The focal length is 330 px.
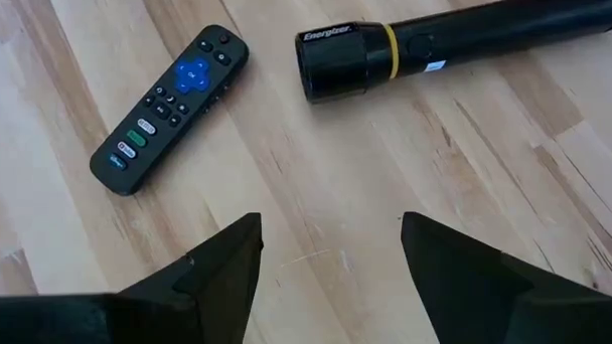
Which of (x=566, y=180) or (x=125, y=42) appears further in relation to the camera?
(x=125, y=42)

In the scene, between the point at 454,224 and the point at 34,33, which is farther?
the point at 34,33

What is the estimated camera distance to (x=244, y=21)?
25.9cm

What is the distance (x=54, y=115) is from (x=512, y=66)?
0.351 meters

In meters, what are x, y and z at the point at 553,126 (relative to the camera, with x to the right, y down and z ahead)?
(0.176, -0.033, 0.231)

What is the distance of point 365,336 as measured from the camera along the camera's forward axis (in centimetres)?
21.2

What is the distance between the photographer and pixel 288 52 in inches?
9.91

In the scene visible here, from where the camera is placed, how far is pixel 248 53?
239mm

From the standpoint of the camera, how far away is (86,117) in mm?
251

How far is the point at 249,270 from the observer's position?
0.086 metres

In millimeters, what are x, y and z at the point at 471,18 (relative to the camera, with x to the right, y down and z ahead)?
(109, -101, 214)

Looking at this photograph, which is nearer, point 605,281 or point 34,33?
point 605,281

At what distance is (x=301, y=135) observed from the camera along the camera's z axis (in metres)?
0.239

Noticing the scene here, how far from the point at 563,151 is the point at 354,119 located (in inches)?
5.81

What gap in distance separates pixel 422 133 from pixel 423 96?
1.12 inches

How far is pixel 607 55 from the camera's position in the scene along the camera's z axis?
0.238 metres

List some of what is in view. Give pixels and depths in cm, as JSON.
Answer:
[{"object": "black flashlight", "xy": [458, 35], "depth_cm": 21.2}, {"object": "black remote", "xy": [171, 109], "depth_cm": 22.6}]

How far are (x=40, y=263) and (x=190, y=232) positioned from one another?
11.1cm
